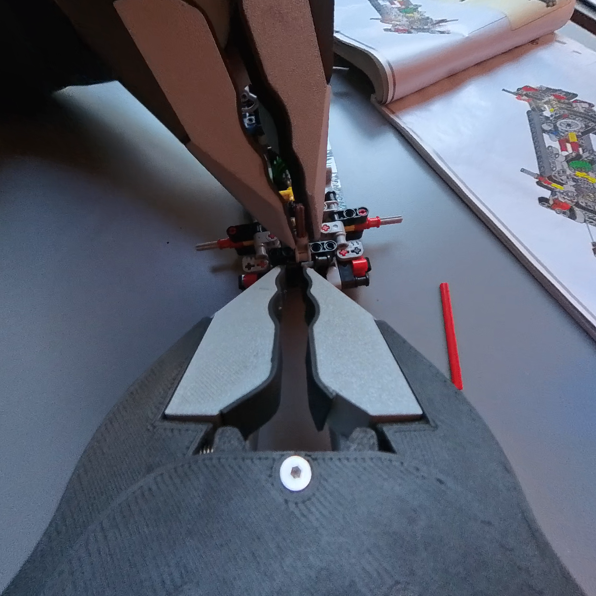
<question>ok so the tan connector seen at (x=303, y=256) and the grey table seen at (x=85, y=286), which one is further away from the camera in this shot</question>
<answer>the grey table</answer>
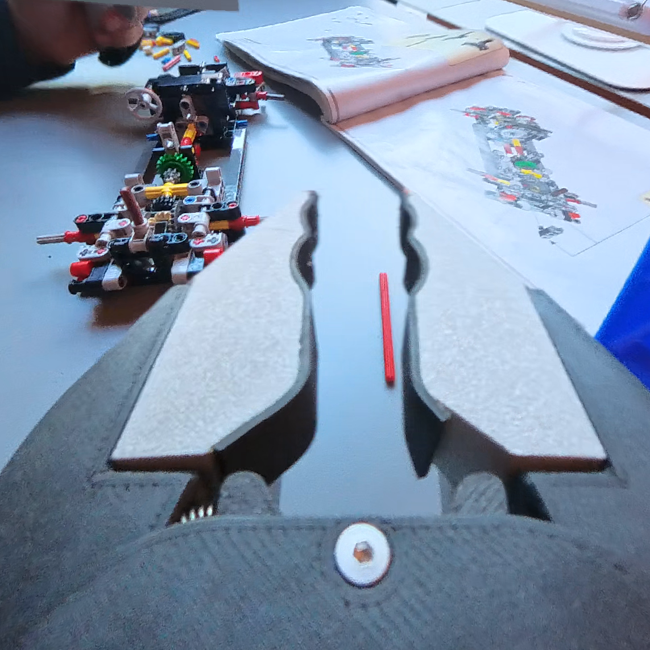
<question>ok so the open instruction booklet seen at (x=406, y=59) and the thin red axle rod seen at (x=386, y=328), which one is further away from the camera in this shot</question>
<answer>the open instruction booklet</answer>
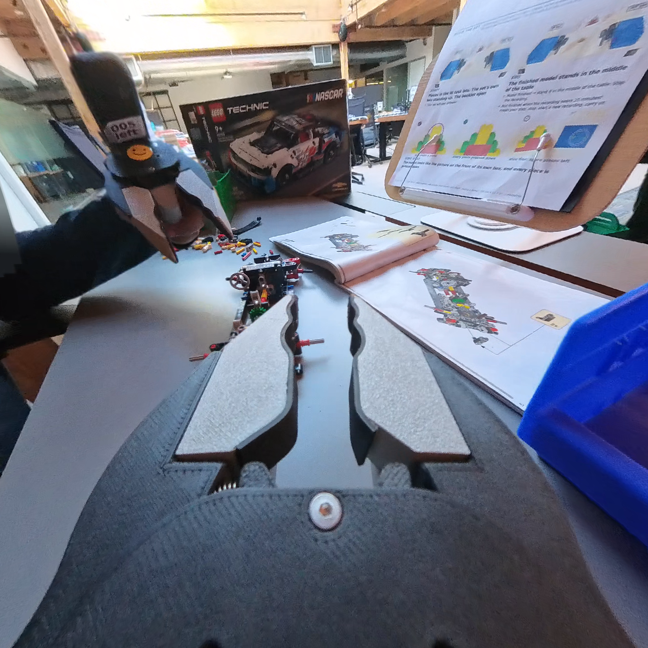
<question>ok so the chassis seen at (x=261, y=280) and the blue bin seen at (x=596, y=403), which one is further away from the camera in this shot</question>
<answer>the chassis</answer>
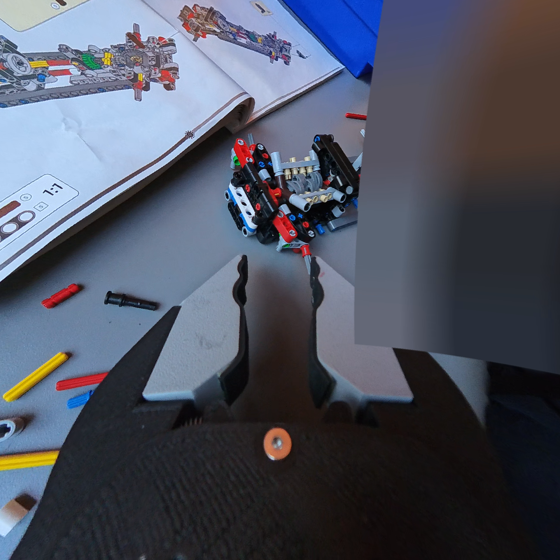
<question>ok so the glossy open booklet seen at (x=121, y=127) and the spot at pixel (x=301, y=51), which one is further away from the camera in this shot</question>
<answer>the spot at pixel (x=301, y=51)</answer>
